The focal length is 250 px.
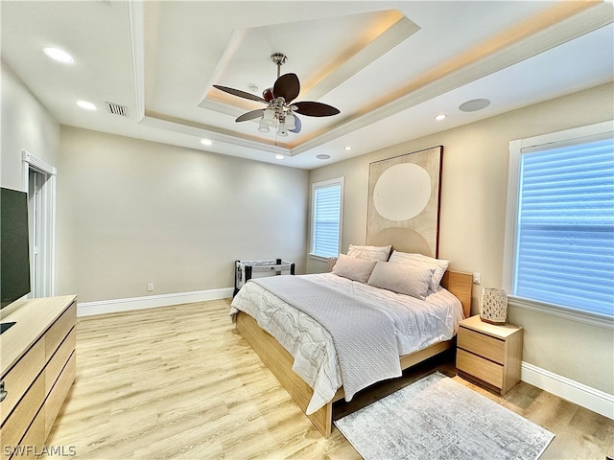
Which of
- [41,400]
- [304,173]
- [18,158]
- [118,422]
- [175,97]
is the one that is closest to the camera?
[41,400]

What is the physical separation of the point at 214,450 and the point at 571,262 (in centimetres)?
320

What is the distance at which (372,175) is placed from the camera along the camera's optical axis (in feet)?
13.6

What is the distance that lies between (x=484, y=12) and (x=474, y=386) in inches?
119

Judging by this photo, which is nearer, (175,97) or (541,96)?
(541,96)

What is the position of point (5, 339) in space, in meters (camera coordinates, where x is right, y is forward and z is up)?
(-1.67, 1.40, -0.61)

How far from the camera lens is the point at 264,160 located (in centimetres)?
500

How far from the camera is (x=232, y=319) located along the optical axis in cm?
346

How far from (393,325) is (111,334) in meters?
3.34

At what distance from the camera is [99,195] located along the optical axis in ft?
12.3

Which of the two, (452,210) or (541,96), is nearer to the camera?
(541,96)

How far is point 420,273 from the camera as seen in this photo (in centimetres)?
285

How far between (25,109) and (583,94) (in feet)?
16.5

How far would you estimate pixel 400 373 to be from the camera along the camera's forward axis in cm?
209

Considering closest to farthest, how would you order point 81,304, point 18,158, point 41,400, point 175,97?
point 41,400 < point 18,158 < point 175,97 < point 81,304

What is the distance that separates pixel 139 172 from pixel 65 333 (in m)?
2.77

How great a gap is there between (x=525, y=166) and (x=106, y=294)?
5.59 meters

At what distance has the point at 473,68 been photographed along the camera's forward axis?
81.5 inches

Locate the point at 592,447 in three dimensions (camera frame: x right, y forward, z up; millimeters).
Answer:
(1952, 1730, -1486)

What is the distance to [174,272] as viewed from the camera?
4.31 metres

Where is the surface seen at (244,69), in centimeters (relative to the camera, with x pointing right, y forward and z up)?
(-62, 251, 160)

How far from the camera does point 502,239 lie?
2648 millimetres

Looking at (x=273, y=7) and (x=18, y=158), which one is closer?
(x=273, y=7)
